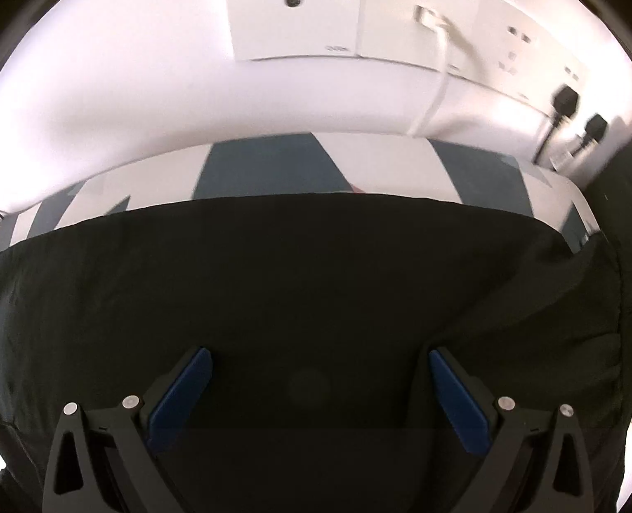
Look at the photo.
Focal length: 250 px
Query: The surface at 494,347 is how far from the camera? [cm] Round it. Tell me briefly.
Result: From the viewpoint of this photo, the surface at 494,347 is 11 centimetres away.
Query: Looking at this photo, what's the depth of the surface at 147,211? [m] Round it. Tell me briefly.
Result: The camera sees the surface at 147,211 at a depth of 0.17 metres.
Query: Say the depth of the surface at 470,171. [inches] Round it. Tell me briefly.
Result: The camera is separated from the surface at 470,171 by 9 inches.
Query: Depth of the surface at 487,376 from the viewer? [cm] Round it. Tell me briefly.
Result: Relative to the camera, the surface at 487,376 sits at a depth of 10 centimetres.
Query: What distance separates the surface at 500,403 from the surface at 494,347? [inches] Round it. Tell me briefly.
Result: The surface at 494,347 lies at a distance from the surface at 500,403 of about 3 inches.
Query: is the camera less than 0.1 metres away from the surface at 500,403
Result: Yes.
